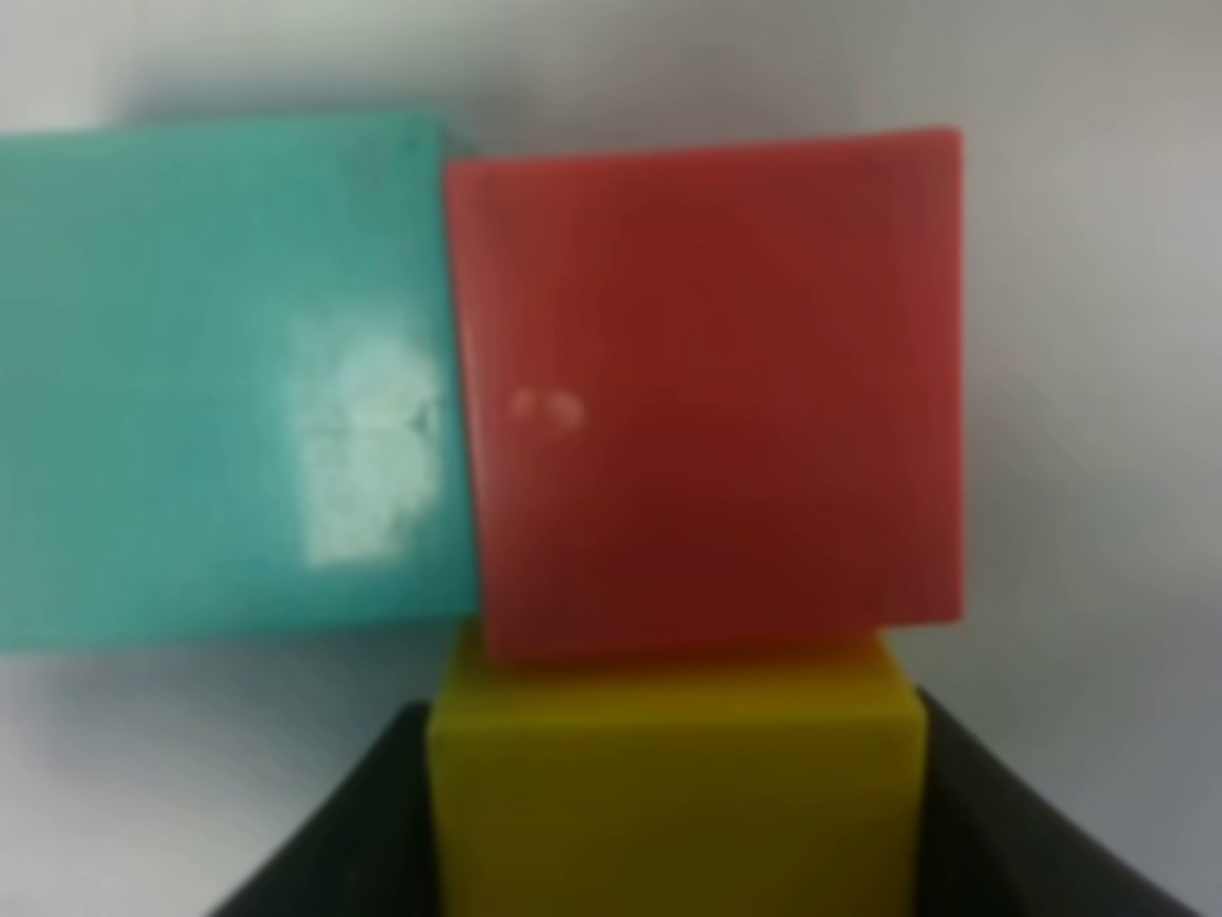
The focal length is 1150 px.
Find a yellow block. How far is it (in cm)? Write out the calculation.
Position in the image: (669, 774)
Edges: (430, 774), (925, 774)
Apparent size = 925 - 430 = 495 px
Real size ≈ 4.2 cm
Depth = focal length * real size / apparent size = 1150 * 4.2 / 495 = 9.8 cm
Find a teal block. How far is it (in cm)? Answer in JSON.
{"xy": [231, 373], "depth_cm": 9.5}
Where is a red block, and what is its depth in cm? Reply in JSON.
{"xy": [707, 383], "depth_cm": 9.1}
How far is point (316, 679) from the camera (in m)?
0.14
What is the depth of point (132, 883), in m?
0.14
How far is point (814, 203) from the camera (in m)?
0.09
